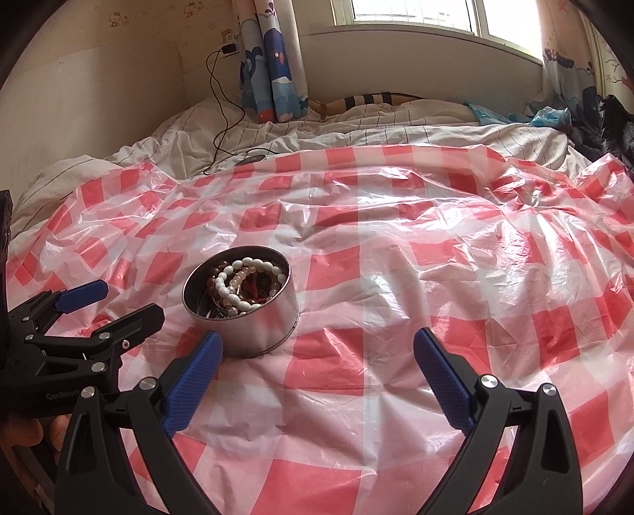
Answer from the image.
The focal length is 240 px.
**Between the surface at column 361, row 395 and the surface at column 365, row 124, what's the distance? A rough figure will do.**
73 cm.

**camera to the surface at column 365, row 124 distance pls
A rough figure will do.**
65 cm.

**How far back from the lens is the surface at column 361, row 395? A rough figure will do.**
15 cm.

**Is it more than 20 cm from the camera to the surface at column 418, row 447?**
No.

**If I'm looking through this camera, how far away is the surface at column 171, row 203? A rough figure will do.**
46 cm.

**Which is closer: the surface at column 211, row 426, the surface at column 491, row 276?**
The surface at column 211, row 426.

